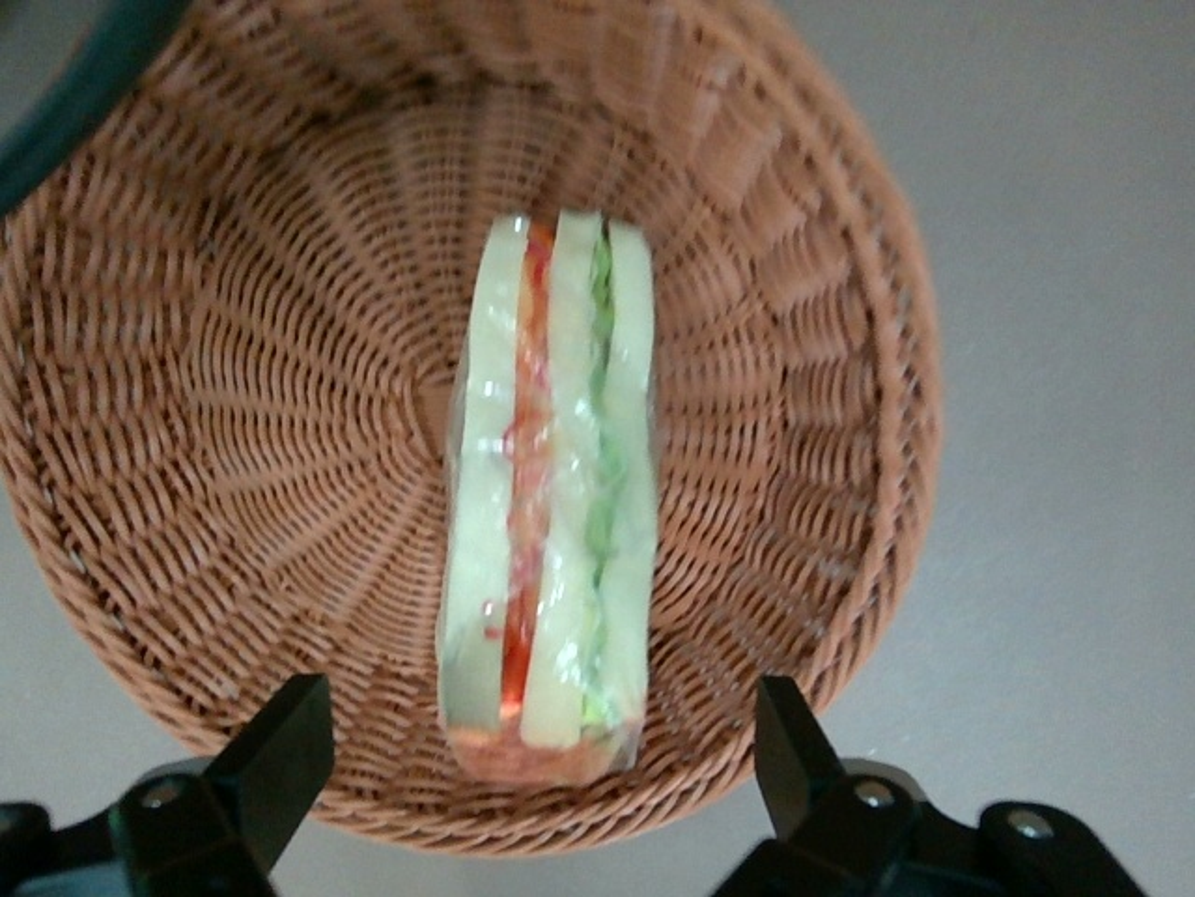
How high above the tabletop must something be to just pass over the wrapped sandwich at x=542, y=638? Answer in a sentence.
It reaches 12.7 centimeters.
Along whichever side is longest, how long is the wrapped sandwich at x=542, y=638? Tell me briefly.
Roughly 15.5 centimeters at its longest.
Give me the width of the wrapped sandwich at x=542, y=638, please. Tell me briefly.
Looks like 5.0 centimeters.
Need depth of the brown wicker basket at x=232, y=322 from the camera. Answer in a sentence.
The depth is 26.0 centimeters.
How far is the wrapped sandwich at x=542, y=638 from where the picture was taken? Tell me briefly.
Approximately 15.8 centimeters.
